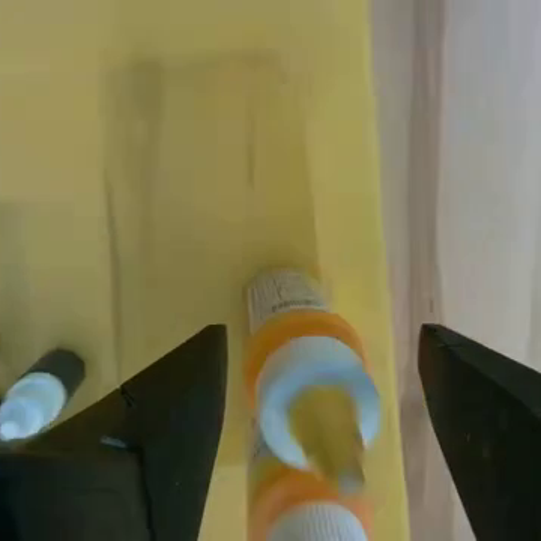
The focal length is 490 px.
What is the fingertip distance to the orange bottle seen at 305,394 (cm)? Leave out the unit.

1.1

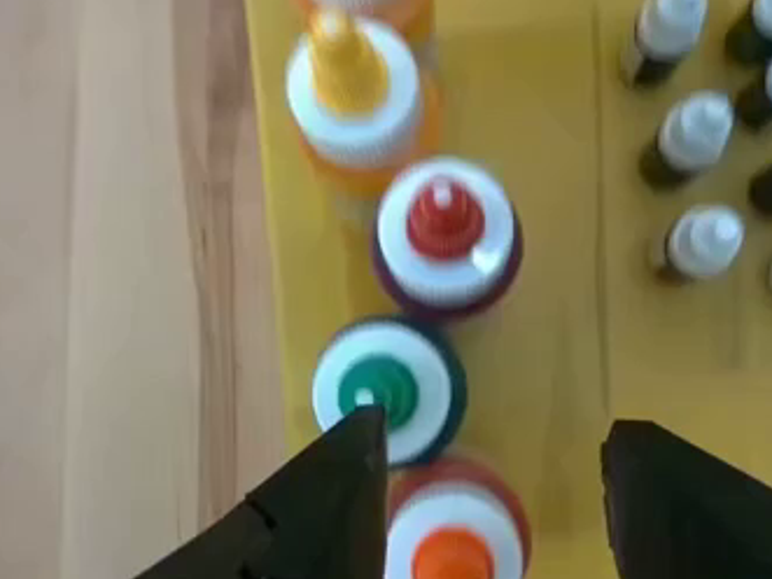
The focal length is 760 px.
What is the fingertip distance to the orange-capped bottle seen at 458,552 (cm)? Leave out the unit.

3.8

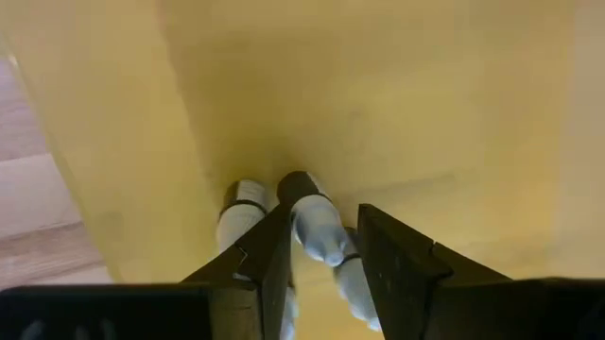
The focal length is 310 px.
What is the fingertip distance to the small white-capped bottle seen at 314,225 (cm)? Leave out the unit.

0.8

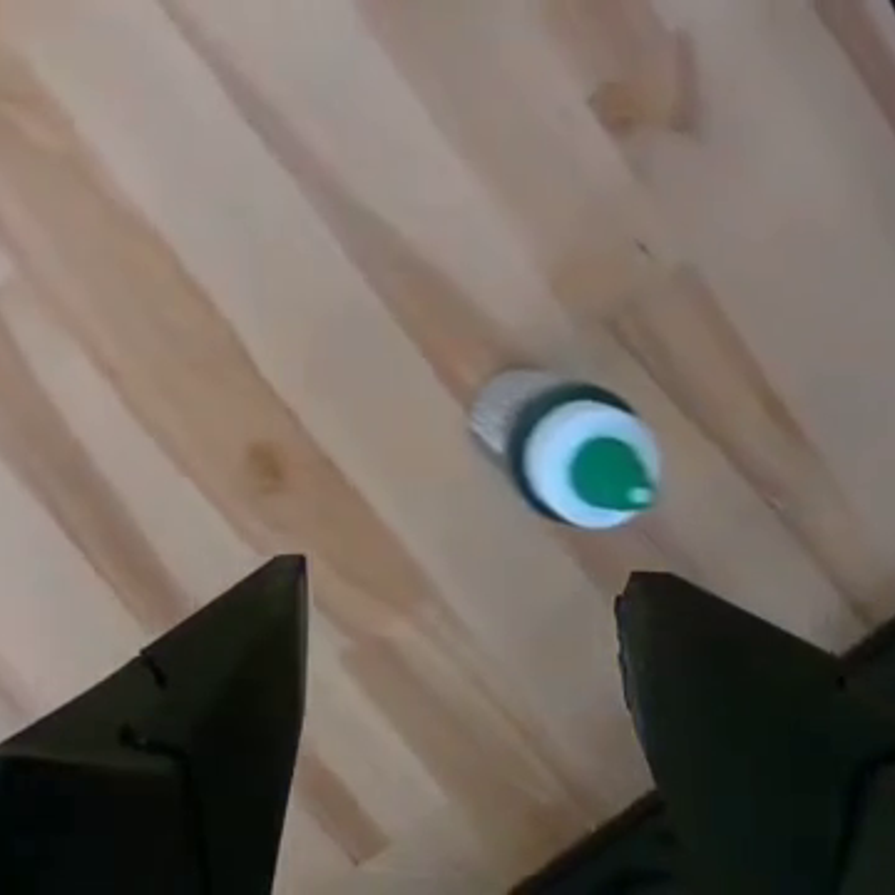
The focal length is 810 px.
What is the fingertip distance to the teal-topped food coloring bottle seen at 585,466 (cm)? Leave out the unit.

7.5

